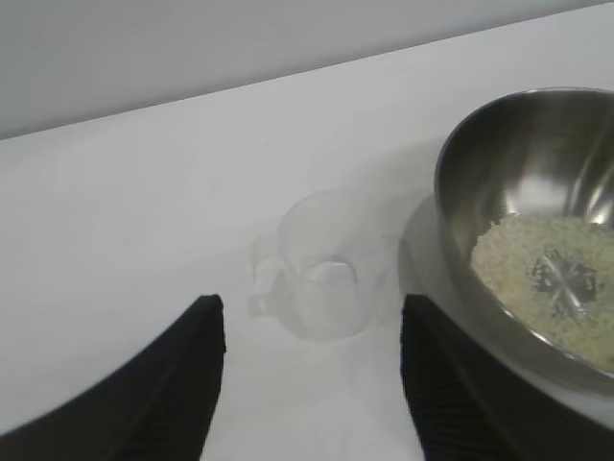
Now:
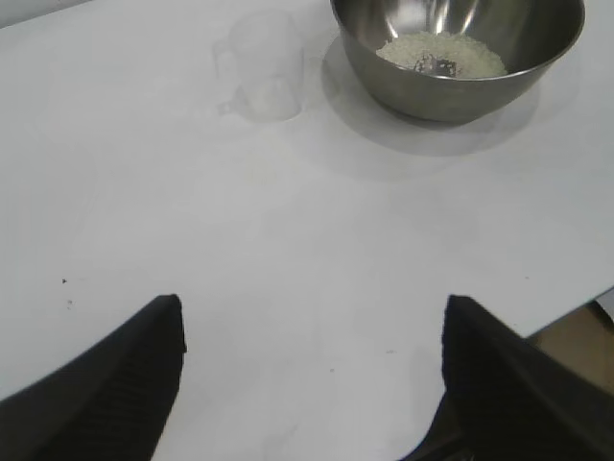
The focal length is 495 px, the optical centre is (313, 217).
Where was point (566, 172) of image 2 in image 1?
out of view
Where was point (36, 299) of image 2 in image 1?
out of view
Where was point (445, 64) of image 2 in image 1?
[580, 271]
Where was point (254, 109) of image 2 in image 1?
[301, 314]
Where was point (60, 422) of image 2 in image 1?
on the gripper
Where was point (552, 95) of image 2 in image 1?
out of view
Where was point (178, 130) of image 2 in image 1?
hidden
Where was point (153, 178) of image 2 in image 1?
hidden
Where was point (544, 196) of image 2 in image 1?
out of view
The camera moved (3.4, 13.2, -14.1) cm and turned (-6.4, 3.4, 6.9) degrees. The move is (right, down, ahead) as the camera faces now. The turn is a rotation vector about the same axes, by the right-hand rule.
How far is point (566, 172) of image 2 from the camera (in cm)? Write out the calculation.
Match in image 1: out of view, so can't triangulate
Depth by eye ≈ 43.0 cm
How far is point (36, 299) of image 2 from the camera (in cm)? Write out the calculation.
Match in image 1: out of view, so can't triangulate
Depth by eye ≈ 36.9 cm
